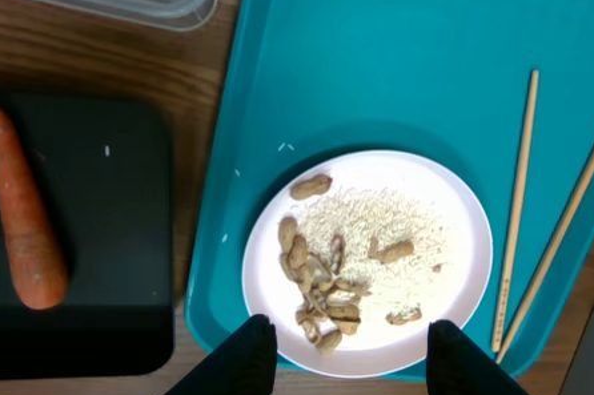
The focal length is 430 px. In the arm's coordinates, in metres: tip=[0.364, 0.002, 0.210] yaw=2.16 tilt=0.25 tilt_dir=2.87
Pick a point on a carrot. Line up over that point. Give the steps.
Carrot: pixel (36, 258)
Spot straight below the gripper: (292, 144)
Error right in the picture ≈ -0.159 m
Error up in the picture ≈ -0.062 m
Picture right, in the arm's axes = (cos(yaw), sin(yaw)) = (cos(2.16), sin(2.16)) = (-0.556, 0.831)
Picture up, in the arm's axes = (-sin(yaw), cos(yaw)) = (-0.831, -0.556)
Move = error right × picture right + error up × picture up = -0.159 × (-0.556, 0.831) + (-0.062) × (-0.831, -0.556) = (0.140, -0.098) m
New position = tip + move = (0.364, 0.002) + (0.140, -0.098) = (0.504, -0.096) m
Distance to move = √(0.140² + (-0.098)²) = 0.171 m
Already lined up (within 0.02 m)? 0.171 ≥ 0.02, so no
